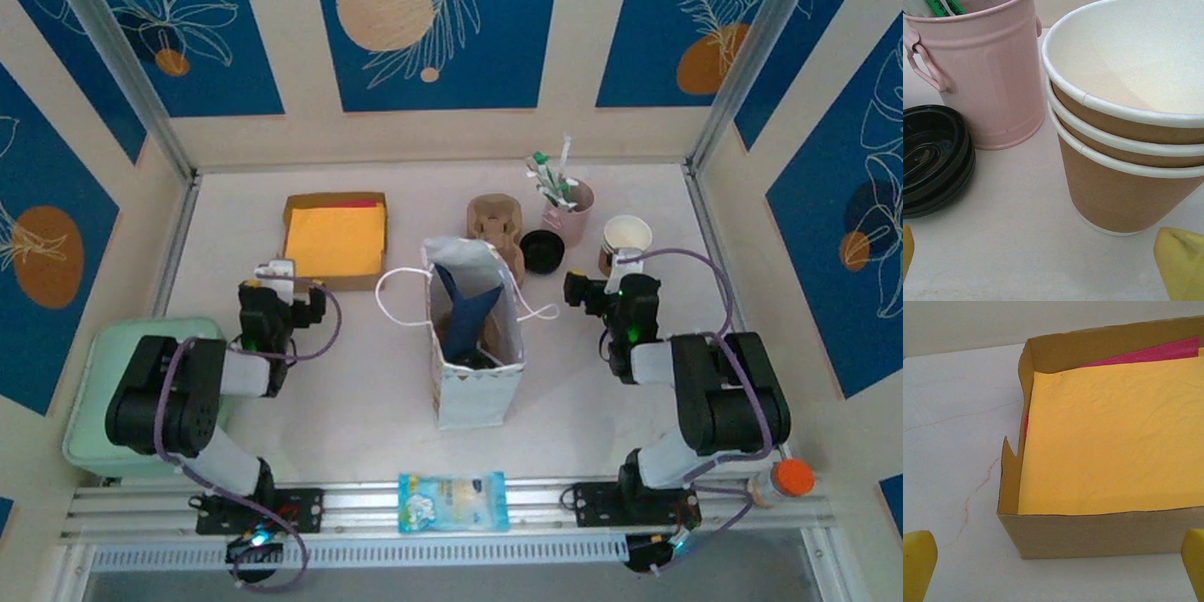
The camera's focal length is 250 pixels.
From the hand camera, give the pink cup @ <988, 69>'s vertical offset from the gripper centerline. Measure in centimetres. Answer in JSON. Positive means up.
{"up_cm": 4.7}

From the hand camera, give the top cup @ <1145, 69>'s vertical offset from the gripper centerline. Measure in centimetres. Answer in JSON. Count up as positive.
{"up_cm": 5.2}

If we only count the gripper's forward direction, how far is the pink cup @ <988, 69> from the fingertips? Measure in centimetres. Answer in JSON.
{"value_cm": 10.3}

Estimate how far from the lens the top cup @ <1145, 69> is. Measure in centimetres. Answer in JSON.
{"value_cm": 13.4}

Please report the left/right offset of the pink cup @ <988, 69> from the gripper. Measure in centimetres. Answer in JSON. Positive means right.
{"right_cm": -3.1}

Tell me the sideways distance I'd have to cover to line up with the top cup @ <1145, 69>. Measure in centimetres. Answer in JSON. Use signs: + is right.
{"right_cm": 6.0}

